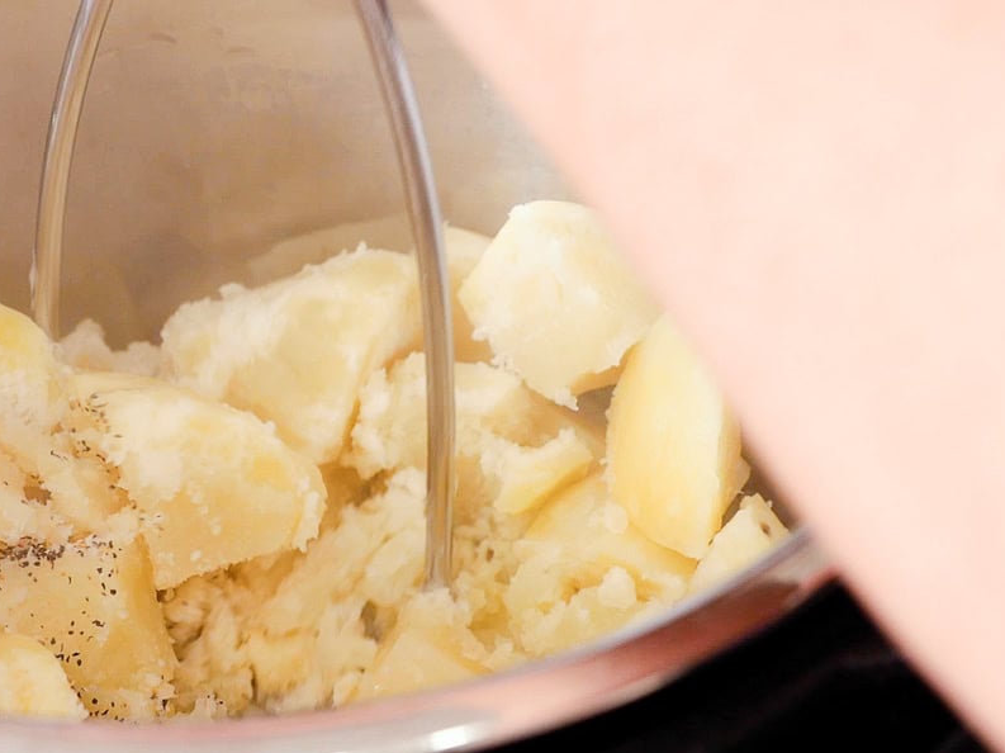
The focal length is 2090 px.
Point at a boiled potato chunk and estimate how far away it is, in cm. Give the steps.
Pixel: (299, 342)
Edges: (178, 383), (418, 307)
Apparent span = sqrt((418 - 178)^2 + (383 - 307)^2) = 252 px
Actual span: about 4.8 cm
Depth = focal length * actual span / apparent span = 2090 * 4.8 / 252 = 39.8 cm
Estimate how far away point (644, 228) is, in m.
0.232
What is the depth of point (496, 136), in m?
0.417
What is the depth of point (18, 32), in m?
0.403
